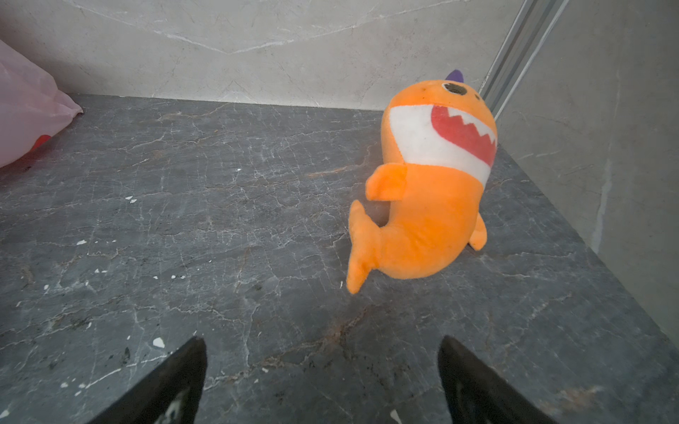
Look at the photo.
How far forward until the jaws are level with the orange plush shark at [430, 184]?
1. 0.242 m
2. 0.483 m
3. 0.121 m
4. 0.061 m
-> 3
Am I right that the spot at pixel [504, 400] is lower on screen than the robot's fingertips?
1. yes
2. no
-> 1
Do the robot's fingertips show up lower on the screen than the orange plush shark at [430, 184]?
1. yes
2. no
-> 1
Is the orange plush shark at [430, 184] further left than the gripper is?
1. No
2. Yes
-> 1
